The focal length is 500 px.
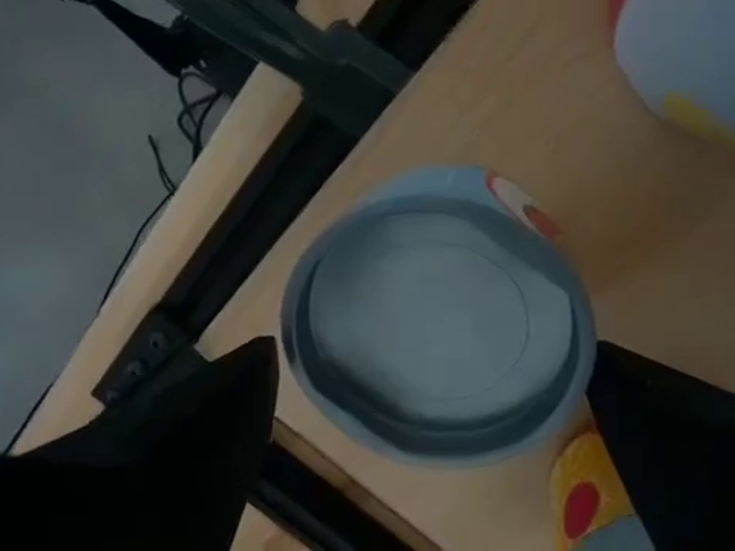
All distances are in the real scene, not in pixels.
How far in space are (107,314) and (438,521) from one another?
0.486ft

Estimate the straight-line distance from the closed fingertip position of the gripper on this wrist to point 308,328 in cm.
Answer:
3.1

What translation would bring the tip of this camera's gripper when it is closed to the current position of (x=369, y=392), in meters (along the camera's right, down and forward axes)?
(-0.016, 0.006, 0.005)

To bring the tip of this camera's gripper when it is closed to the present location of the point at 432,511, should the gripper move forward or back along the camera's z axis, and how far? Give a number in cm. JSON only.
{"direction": "forward", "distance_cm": 5.6}

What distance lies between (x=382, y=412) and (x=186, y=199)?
0.359ft

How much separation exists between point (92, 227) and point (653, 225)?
118.7cm

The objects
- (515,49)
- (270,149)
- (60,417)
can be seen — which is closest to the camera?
(515,49)

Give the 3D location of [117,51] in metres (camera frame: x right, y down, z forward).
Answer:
(-0.465, -0.418, 0.951)

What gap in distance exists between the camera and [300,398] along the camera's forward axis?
0.513 ft

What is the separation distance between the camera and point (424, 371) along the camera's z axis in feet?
0.357

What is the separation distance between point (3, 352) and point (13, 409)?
0.156m

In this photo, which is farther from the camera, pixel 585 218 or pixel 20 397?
pixel 20 397

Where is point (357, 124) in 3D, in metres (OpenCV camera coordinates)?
(-0.002, -0.040, 0.131)

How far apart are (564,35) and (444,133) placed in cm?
3.1

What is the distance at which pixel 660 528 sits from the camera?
0.080 metres

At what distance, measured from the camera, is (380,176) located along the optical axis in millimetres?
120

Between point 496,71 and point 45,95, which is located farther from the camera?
point 45,95

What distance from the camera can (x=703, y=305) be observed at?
0.113m

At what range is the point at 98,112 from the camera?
1.003 meters

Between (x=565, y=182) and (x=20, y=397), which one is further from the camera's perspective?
(x=20, y=397)

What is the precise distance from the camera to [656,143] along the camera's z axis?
10.2cm

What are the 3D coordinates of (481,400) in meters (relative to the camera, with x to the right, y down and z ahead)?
(0.025, 0.027, 0.108)

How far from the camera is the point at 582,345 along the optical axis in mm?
95

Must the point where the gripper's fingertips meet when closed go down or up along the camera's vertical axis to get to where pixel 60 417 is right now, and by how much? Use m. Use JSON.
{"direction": "down", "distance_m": 0.043}

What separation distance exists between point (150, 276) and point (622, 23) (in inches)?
6.63

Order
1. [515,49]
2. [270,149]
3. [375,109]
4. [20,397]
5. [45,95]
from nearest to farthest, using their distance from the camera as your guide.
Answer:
[515,49], [375,109], [270,149], [45,95], [20,397]

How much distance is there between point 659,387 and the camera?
80 mm
